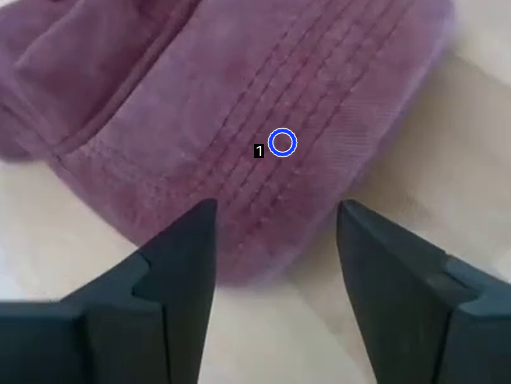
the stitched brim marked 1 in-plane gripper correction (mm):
right by 1, up by 17
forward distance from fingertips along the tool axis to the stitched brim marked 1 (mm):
20
